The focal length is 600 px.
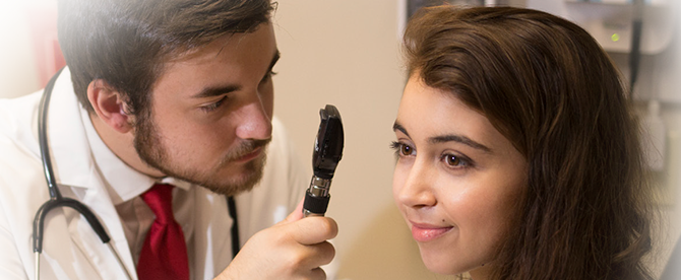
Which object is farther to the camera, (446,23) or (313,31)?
(313,31)

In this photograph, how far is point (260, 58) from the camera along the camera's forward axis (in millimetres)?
832

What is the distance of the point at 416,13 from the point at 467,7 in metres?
0.13

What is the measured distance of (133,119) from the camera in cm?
92

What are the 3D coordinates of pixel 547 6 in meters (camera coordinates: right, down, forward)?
(0.30, -0.19, 0.85)

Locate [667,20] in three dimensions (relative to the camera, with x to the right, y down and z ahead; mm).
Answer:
(451, -165, 805)

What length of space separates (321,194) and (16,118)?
545mm

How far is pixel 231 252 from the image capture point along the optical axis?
1053mm

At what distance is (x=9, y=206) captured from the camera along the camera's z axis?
2.85ft

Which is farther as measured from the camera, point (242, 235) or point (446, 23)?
point (242, 235)

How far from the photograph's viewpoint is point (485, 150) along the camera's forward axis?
2.10ft

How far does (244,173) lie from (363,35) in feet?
0.93

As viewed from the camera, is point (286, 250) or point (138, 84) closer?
point (286, 250)

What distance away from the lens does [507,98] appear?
63 centimetres

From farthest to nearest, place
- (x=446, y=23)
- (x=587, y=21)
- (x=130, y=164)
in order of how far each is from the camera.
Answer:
1. (x=130, y=164)
2. (x=587, y=21)
3. (x=446, y=23)

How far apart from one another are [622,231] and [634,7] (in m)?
0.33

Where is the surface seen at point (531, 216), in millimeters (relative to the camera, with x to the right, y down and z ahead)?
(215, 87, 666)

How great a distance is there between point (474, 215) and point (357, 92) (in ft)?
1.14

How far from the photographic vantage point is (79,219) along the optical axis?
0.92m

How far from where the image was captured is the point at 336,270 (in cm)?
106

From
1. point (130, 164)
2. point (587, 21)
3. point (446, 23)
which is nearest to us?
point (446, 23)

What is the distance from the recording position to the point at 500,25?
0.66 metres

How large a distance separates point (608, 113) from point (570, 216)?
127 millimetres
